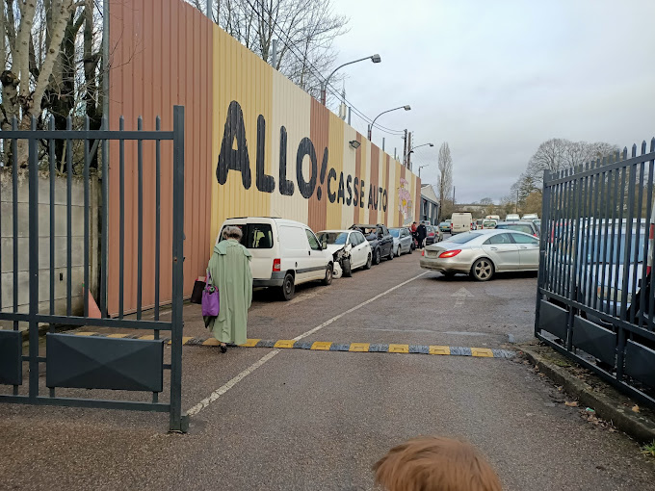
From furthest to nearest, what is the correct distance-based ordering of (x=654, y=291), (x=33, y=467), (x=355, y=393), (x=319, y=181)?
(x=319, y=181) → (x=355, y=393) → (x=654, y=291) → (x=33, y=467)

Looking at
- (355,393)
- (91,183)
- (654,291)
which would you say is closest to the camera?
(654,291)

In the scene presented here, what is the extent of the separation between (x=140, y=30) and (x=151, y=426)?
315 inches

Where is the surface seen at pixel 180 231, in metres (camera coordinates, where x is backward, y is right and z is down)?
(-3.75, -1.11, -0.11)

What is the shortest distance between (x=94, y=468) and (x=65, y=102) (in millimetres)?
9051

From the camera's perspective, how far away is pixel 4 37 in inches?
313

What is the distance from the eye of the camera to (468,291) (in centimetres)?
1242

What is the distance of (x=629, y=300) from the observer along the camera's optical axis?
453cm

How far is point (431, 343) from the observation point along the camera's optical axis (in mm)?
7078

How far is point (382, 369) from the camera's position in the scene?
5766 millimetres

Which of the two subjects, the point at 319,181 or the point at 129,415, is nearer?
the point at 129,415

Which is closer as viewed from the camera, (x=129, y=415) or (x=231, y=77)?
(x=129, y=415)

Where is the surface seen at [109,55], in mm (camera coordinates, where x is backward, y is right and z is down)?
(-8633, -3795, -3309)

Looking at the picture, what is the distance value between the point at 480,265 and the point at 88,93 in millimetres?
10826

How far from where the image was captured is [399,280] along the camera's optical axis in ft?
49.1

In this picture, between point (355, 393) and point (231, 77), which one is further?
point (231, 77)

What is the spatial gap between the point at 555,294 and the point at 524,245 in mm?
9091

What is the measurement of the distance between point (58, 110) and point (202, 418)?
28.8ft

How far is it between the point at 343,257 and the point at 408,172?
1134 inches

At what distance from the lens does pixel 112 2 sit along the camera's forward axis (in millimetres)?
8773

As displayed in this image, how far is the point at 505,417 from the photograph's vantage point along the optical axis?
4.34 metres

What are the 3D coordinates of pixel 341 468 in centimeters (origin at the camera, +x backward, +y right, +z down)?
(-337, 9, 151)

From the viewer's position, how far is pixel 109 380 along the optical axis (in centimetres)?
381
